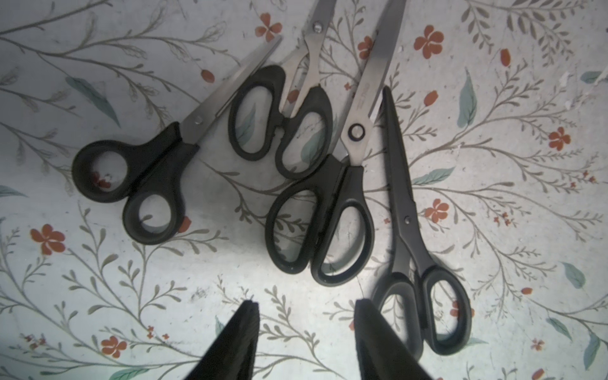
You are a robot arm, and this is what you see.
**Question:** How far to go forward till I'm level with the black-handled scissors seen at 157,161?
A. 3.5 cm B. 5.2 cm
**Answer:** B.

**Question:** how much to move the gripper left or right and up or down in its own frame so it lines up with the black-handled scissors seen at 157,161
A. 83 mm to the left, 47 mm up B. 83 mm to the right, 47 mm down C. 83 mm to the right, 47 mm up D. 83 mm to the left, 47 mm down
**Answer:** A.

